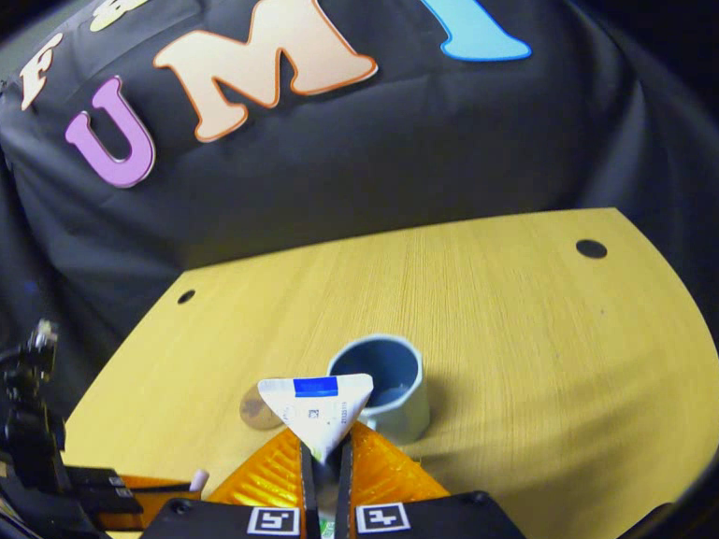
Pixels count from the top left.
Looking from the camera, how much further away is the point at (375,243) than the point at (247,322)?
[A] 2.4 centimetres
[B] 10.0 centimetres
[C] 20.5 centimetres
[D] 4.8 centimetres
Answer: [B]
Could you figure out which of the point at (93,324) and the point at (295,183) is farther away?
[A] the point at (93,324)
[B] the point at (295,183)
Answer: [A]
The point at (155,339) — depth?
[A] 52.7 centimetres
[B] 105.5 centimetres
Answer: [A]
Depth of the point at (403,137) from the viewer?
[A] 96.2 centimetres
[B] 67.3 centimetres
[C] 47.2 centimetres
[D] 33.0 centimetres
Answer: [C]
